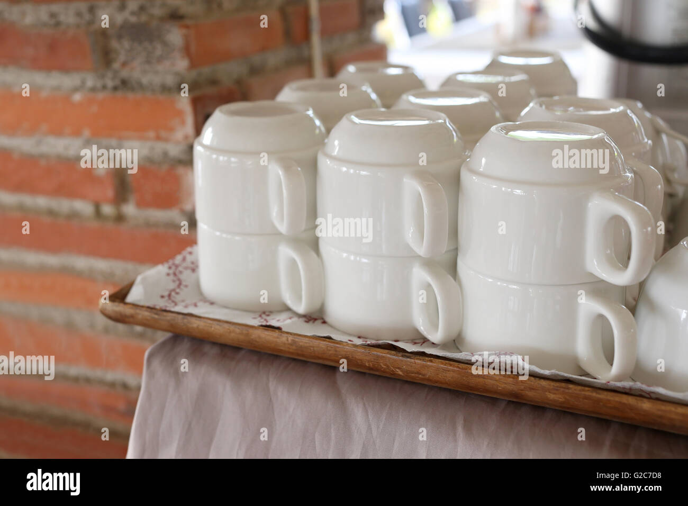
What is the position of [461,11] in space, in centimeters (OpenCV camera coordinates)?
(95, -195, 555)

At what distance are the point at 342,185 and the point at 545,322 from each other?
0.57 ft

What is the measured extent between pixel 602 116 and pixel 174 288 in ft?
1.32

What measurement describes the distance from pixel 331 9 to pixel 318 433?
2.23 ft

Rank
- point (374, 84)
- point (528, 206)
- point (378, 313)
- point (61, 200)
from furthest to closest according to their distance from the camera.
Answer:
1. point (61, 200)
2. point (374, 84)
3. point (378, 313)
4. point (528, 206)

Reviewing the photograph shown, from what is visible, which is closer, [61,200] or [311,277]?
[311,277]

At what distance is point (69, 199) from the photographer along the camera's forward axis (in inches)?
34.1

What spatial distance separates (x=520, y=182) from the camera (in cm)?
45

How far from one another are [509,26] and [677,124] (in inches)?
182

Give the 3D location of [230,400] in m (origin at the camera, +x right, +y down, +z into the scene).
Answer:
(-0.09, 0.12, 0.56)

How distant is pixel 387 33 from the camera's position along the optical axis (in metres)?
4.32

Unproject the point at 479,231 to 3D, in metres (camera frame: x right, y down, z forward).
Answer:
(0.09, -0.02, 0.48)

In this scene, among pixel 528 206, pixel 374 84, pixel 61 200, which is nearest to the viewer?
pixel 528 206

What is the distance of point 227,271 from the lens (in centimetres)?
59

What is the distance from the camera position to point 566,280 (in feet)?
1.50

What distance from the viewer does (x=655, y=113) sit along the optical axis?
1046mm

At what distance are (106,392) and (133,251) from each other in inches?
8.8

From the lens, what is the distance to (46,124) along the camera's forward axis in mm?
841

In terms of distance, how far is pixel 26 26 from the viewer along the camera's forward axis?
2.68ft

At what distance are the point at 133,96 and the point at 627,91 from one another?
2.45ft

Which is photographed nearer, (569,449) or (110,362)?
(569,449)

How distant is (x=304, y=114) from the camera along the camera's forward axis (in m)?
0.57
